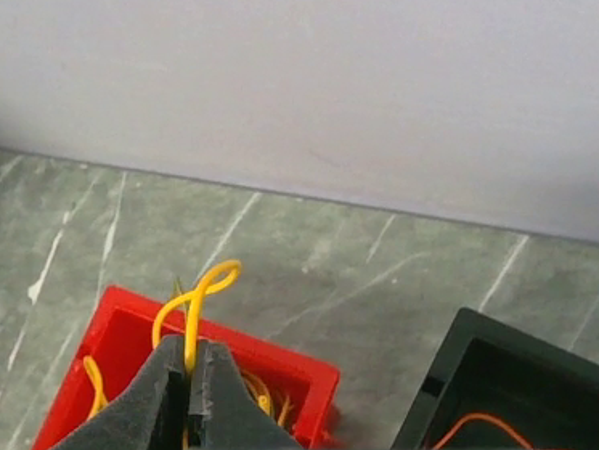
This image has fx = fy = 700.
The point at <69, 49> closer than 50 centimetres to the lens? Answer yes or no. yes
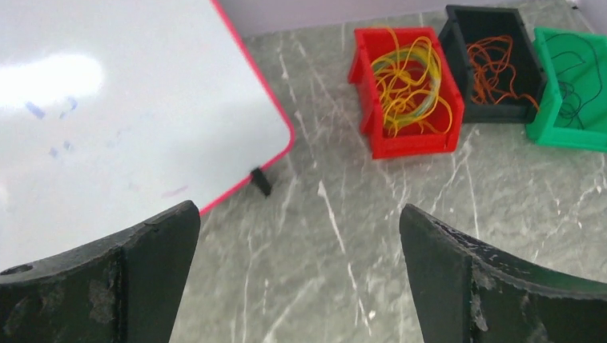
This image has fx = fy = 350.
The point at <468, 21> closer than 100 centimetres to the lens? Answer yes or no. yes
